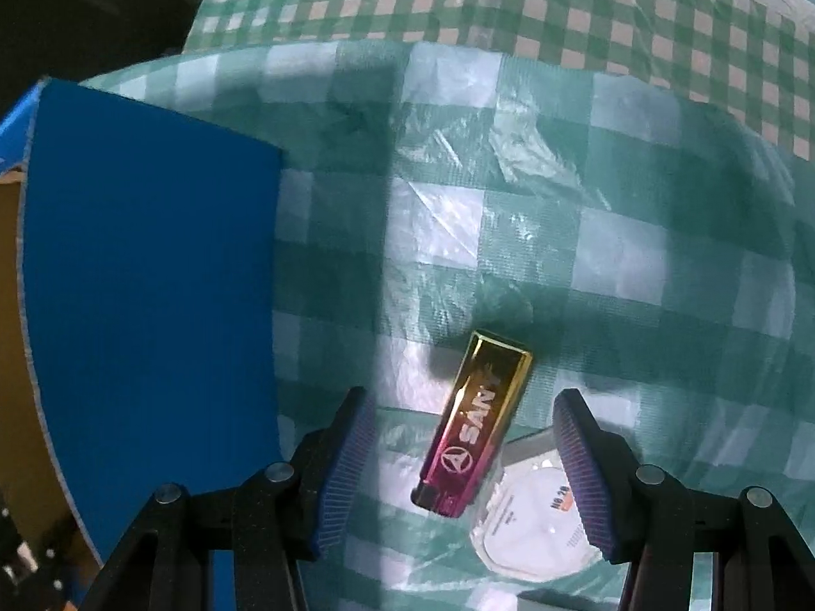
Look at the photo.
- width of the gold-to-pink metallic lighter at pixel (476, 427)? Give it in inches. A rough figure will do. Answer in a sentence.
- The gold-to-pink metallic lighter at pixel (476, 427) has a width of 1 in.
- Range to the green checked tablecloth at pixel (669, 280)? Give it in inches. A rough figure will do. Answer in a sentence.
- The estimated depth of the green checked tablecloth at pixel (669, 280) from the camera is 5 in.
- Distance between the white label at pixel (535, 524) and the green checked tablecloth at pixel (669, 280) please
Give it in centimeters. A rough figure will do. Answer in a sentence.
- The vector from the white label at pixel (535, 524) to the green checked tablecloth at pixel (669, 280) has a length of 10 cm.
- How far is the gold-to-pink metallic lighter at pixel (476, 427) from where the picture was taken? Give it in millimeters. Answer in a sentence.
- The depth of the gold-to-pink metallic lighter at pixel (476, 427) is 137 mm.
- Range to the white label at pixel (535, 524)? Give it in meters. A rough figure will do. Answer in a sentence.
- The white label at pixel (535, 524) appears at a camera distance of 0.13 m.
